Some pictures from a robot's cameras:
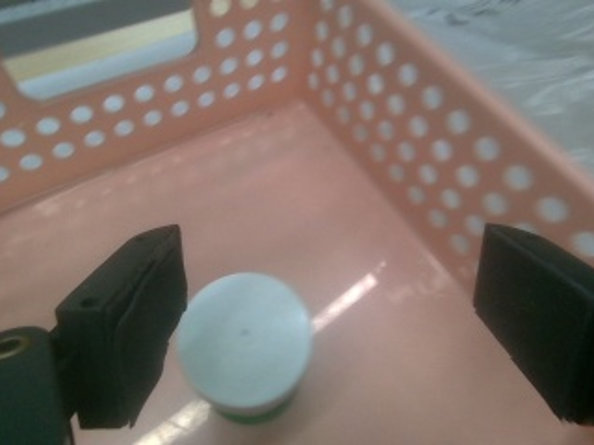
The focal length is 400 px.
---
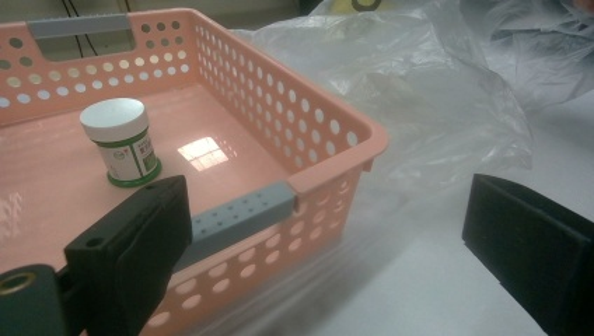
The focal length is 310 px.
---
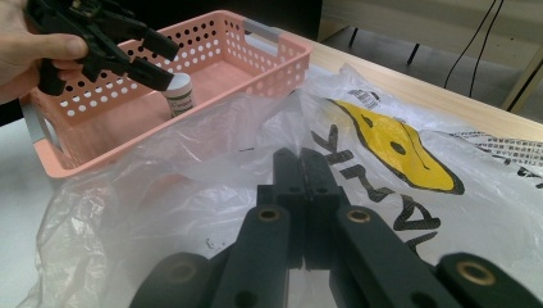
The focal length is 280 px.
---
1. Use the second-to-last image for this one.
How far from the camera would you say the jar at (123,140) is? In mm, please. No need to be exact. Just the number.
207
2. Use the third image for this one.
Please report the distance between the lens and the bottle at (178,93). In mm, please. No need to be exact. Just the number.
346
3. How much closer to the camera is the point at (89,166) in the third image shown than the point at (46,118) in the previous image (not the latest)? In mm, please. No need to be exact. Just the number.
74
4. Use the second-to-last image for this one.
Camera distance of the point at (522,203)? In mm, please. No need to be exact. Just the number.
71
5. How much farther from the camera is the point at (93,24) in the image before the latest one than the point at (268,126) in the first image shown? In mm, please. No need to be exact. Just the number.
50
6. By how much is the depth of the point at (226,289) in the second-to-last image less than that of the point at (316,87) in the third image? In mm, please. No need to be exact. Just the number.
222
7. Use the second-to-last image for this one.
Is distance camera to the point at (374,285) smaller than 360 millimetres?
yes
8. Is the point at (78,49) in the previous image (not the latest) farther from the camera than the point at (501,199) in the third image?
yes
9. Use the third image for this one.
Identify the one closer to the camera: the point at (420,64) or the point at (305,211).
point at (305,211)
